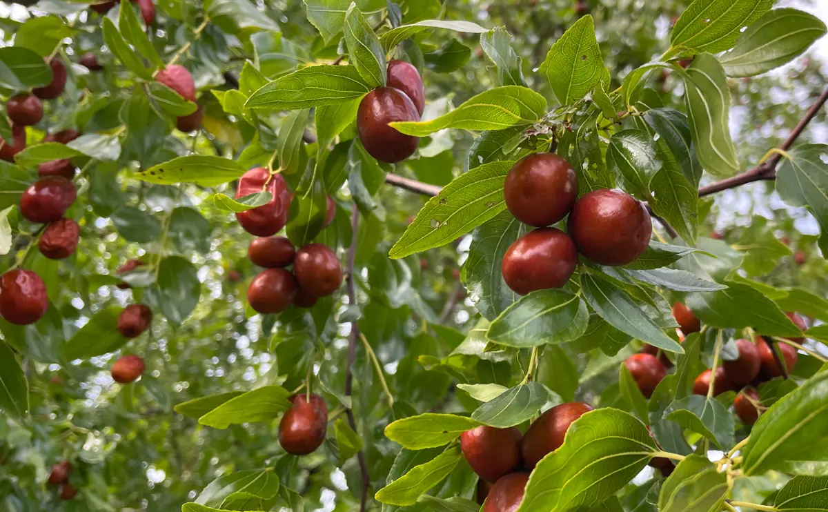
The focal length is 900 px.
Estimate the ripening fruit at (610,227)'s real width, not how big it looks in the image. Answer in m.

Best guess: 0.023 metres.

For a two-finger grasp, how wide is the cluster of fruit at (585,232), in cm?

4.5 centimetres wide.

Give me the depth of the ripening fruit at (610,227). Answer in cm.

About 27.7 centimetres.

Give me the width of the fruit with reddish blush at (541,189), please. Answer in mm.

23 millimetres, roughly.

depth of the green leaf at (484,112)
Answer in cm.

28.0 centimetres or so.

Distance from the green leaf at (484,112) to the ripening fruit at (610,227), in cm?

Best guess: 5.3 centimetres.

